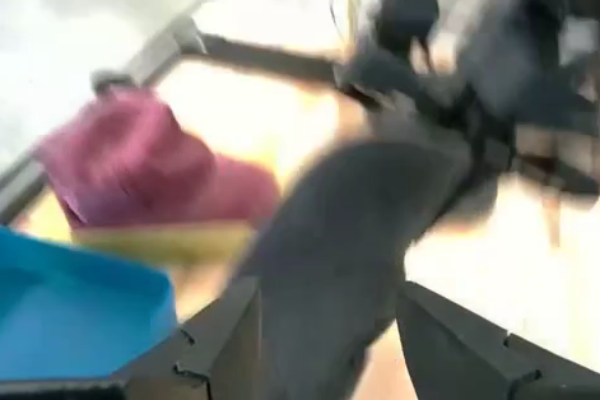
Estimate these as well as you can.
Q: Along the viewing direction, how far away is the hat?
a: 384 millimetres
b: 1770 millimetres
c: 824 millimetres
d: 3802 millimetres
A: a
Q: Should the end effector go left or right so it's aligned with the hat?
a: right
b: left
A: b
